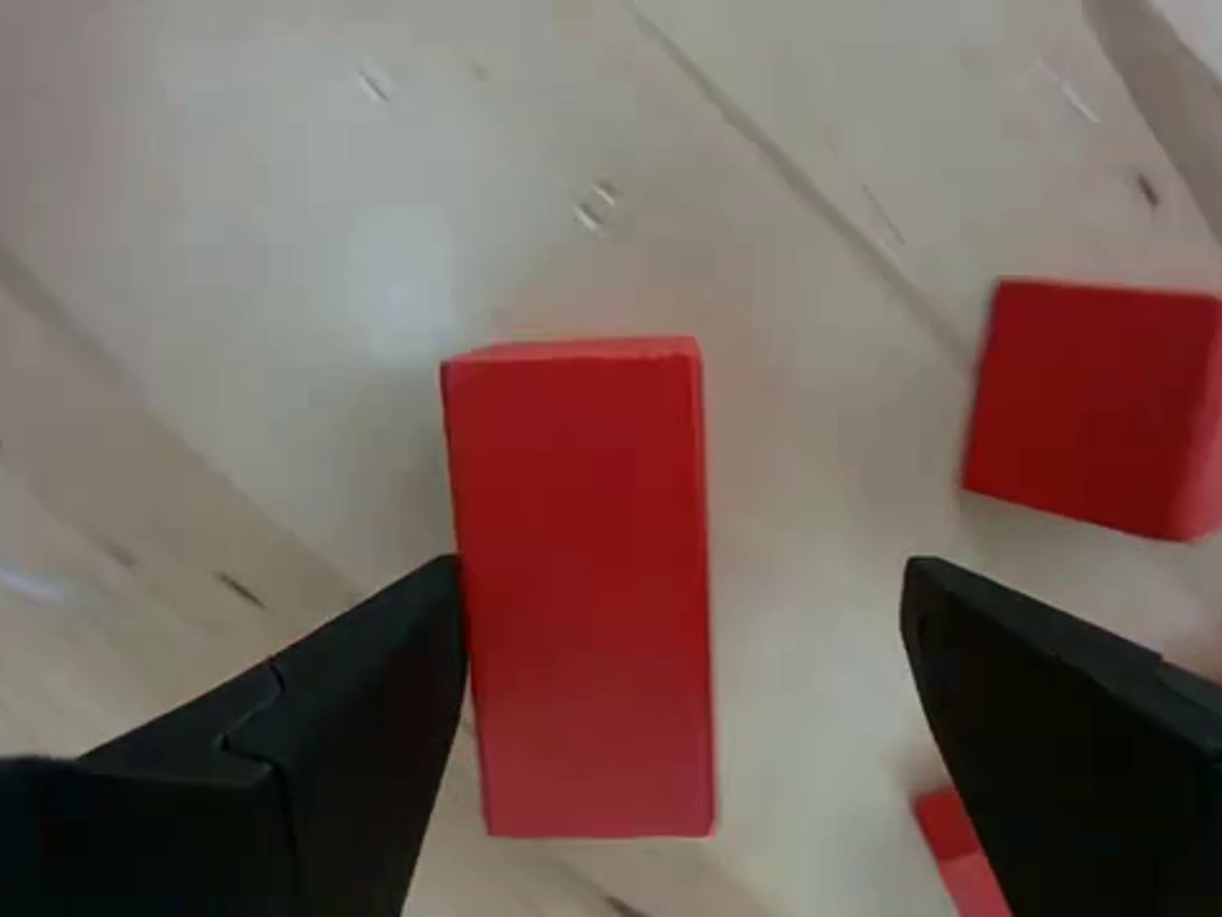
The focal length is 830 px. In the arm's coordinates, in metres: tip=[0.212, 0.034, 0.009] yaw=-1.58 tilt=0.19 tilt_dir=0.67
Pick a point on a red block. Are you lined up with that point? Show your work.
Red block: at (574, 411)
Going straight down, the gripper lands at: (706, 597)
Gap right in the picture ≈ -0.015 m
Gap up in the picture ≈ 0.026 m
Picture right, in the arm's axes = (cos(yaw), sin(yaw)) = (cos(-1.58), sin(-1.58)) = (-0.009, -1.000)
Picture up, in the arm's axes = (-sin(yaw), cos(yaw)) = (1.000, -0.009)
Move = gap right × picture right + gap up × picture up = -0.015 × (-0.009, -1.000) + 0.026 × (1.000, -0.009) = (0.026, 0.015) m
Goal = tip + move = (0.212, 0.034) + (0.026, 0.015) = (0.238, 0.049) m
Distance to move = √(0.026² + 0.015²) = 0.030 m
Lined up (within 0.02 m)? 0.030 ≥ 0.02, so no
